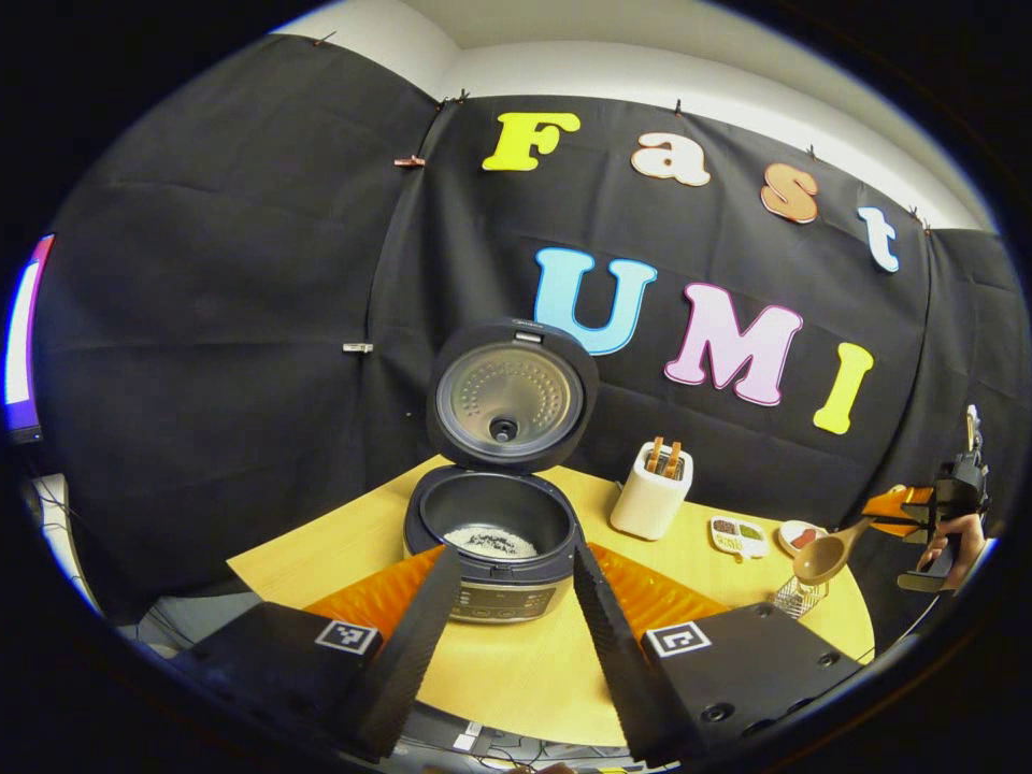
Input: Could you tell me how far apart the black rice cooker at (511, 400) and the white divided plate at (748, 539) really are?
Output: Around 66.4 cm, point to point.
